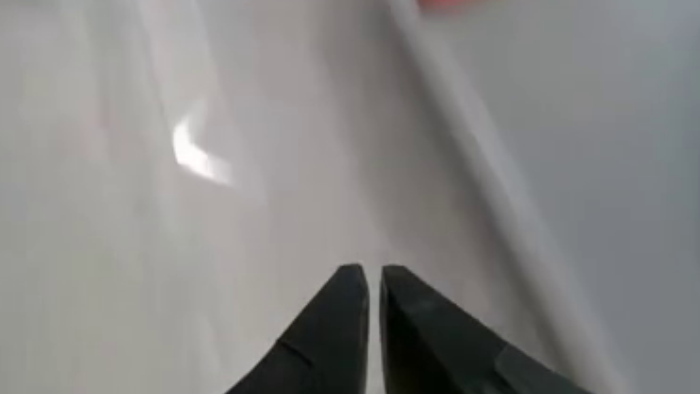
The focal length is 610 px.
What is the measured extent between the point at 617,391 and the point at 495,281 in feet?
0.158

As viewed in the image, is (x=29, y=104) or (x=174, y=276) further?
(x=29, y=104)

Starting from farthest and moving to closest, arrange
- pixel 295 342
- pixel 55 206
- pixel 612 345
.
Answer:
1. pixel 55 206
2. pixel 612 345
3. pixel 295 342

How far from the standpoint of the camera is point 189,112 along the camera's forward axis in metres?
0.247

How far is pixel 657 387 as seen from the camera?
0.614 ft

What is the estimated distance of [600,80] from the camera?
0.242 meters

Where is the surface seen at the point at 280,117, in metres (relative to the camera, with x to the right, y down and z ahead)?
(-0.028, -0.032, 0.243)

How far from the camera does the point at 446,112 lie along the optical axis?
0.238 m

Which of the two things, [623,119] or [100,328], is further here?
[623,119]

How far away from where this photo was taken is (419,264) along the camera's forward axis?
0.210m

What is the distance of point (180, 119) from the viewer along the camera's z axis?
246 millimetres

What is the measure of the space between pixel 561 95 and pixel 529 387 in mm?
196

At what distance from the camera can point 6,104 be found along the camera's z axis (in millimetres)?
256

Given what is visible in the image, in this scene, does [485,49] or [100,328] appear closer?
[100,328]

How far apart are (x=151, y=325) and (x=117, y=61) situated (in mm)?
123

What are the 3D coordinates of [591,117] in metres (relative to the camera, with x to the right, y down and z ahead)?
(0.091, -0.030, 0.235)

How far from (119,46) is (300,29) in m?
0.081

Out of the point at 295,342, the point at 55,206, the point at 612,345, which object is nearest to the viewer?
the point at 295,342

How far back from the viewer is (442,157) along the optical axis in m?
0.230

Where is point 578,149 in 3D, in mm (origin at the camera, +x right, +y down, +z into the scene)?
(84, -17, 228)

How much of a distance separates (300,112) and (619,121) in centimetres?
12.1

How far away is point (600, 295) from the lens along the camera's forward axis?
20.2cm

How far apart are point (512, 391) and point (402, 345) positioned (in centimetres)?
2.1
